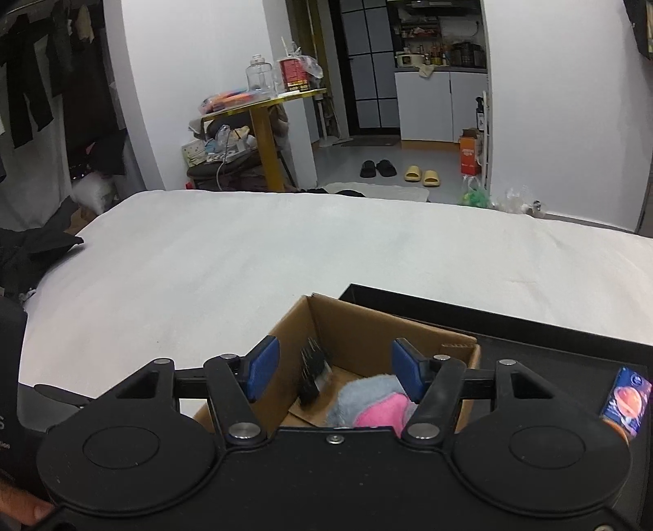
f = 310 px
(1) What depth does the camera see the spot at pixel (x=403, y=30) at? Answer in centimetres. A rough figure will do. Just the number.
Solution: 200
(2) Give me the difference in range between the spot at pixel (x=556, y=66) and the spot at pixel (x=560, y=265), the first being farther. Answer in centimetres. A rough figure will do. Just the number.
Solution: 39
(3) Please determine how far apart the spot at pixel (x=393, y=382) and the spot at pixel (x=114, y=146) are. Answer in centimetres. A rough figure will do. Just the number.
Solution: 212
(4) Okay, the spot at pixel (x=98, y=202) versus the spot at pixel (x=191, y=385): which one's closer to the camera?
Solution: spot at pixel (x=191, y=385)
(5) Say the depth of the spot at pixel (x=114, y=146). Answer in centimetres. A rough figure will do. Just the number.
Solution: 148
